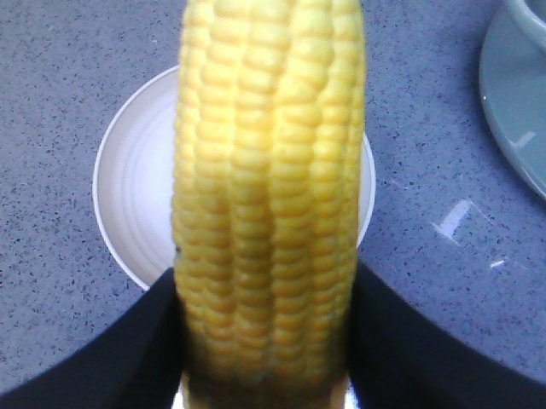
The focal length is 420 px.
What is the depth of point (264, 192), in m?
0.084
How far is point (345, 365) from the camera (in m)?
0.104
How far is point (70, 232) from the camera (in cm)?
29.9
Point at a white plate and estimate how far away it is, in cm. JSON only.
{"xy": [132, 187], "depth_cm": 29.8}
